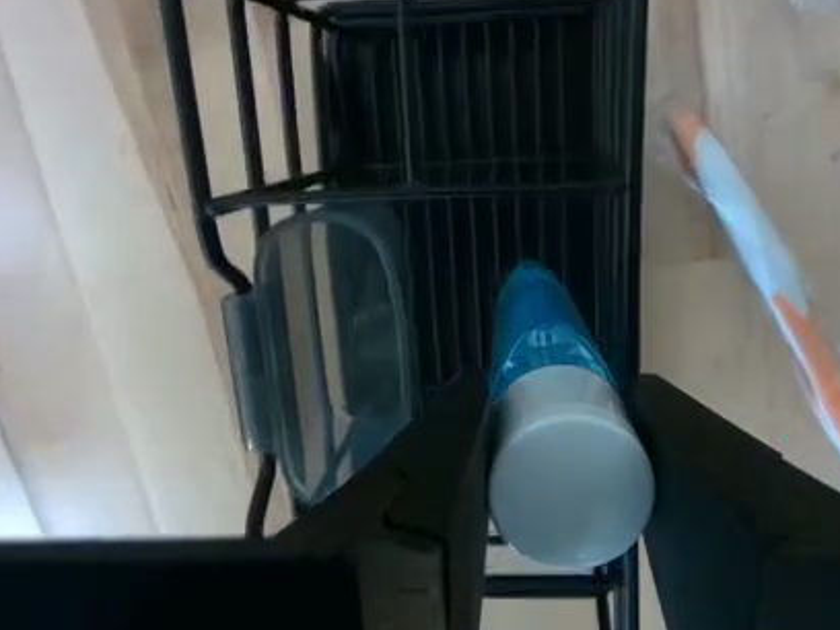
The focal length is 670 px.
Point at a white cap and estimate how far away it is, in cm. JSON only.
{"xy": [571, 470], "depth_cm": 8.1}
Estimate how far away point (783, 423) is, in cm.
20.2
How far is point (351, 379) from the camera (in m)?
0.162
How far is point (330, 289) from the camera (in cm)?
15.7
